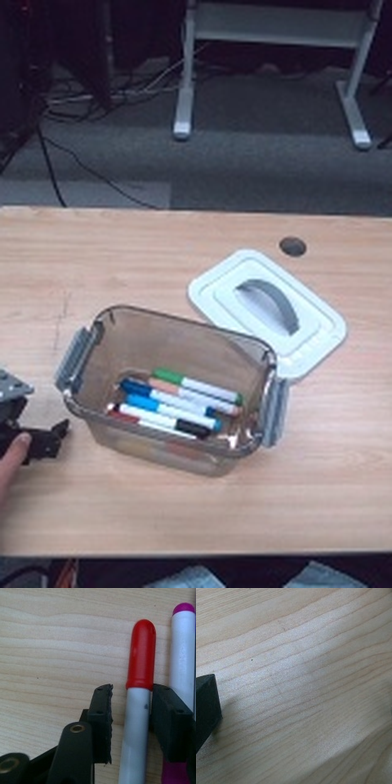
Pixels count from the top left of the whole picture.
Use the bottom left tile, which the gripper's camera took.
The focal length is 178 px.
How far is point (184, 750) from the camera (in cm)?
7.1
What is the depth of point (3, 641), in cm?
13.1
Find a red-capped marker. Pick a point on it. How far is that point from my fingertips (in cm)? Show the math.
Where the fingertips would meet: pixel (130, 696), depth ≈ 11.2 cm
Red-capped marker: pixel (139, 689), depth ≈ 8.9 cm
Ahead = object depth - fingertip depth = 8.9 - 11.2 = -2.3 cm
Right of the fingertips ≈ 0.3 cm
Down from the fingertips ≈ -0.5 cm
Total distance = √(ahead² + right² + down²) = √((-2.3)² + 0.3² + (-0.5)²) = 2.4 cm
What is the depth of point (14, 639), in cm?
13.1
